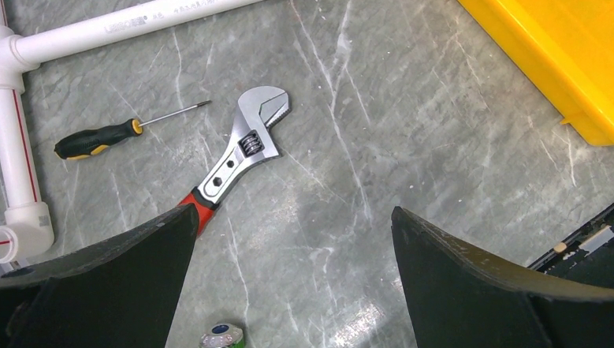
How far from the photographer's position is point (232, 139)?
0.321 m

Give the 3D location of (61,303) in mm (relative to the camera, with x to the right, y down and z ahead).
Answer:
(-49, 26, 67)

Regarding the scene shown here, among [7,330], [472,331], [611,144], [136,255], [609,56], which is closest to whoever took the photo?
[7,330]

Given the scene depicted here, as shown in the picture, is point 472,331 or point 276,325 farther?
point 276,325

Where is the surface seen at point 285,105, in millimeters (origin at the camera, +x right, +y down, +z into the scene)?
(-20, -64, 316)

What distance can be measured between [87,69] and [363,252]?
1.103ft

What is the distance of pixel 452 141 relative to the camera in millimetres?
308

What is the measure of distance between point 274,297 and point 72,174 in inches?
9.58

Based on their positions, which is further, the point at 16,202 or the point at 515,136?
the point at 16,202

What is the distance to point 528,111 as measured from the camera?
301mm

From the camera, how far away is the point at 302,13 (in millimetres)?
328

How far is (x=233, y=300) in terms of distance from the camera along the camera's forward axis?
326 millimetres

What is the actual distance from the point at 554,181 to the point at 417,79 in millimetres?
151

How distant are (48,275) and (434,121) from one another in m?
0.302

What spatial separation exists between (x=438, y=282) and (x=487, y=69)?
276 mm

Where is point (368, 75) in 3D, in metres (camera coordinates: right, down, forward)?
(0.058, -0.092, 0.318)

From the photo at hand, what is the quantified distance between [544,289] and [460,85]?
0.282 meters

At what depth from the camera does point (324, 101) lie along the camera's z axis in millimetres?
322

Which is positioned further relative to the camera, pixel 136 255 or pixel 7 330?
pixel 136 255

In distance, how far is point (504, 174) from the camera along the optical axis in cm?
30.2

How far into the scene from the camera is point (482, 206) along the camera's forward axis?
0.303 meters

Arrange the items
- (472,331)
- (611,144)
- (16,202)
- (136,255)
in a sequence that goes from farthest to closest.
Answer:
(16,202) > (611,144) > (136,255) > (472,331)

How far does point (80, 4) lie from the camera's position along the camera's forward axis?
0.356 m
